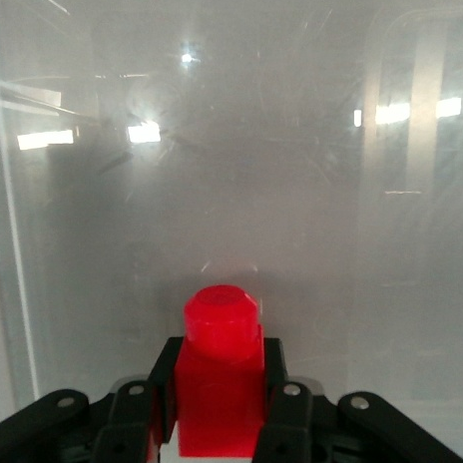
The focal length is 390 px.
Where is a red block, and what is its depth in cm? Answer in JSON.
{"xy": [219, 374], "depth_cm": 12.8}
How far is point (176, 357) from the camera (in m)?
0.142
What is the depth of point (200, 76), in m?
0.139
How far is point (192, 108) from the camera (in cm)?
14.1
